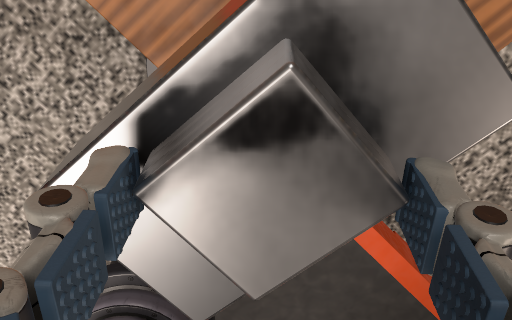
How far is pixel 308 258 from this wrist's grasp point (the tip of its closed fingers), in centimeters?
2.2

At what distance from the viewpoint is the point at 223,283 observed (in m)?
0.186

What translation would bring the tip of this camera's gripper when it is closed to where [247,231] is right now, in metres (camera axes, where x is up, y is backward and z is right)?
(-0.009, 0.000, -0.007)

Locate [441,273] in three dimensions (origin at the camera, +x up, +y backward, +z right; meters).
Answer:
(-0.027, -0.113, 0.044)

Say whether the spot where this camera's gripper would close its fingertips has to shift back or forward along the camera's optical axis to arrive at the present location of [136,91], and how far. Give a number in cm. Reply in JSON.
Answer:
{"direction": "forward", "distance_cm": 4.0}

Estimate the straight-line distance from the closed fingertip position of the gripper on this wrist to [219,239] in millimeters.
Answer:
19

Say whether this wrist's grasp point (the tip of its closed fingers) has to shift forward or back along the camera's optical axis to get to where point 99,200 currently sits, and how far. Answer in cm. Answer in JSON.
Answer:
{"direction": "back", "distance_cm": 1.9}

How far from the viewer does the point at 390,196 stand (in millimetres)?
133

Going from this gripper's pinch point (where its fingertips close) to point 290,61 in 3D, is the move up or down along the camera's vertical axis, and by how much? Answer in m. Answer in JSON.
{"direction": "up", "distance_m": 0.037}

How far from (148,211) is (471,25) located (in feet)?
0.400

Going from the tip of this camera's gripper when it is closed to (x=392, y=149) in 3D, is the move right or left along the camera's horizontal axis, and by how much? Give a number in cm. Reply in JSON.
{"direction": "right", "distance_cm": 4.2}

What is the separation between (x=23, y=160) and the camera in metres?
1.450

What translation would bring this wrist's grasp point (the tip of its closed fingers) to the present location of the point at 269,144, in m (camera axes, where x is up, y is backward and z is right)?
(0.016, 0.013, 0.000)

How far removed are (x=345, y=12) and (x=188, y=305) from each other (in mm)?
127

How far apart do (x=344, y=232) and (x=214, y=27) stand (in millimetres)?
74

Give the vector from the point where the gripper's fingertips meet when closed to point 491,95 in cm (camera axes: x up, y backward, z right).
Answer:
(3.3, -0.9, 7.0)

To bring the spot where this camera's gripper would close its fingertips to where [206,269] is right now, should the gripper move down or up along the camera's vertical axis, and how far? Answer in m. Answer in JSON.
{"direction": "down", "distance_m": 0.030}

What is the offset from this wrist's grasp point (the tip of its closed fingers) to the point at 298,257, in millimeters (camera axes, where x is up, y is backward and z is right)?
(-17, -4, 9)

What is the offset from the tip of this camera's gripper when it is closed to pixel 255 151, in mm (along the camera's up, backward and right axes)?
(15, 12, -4)

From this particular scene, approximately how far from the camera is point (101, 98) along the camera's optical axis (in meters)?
1.354
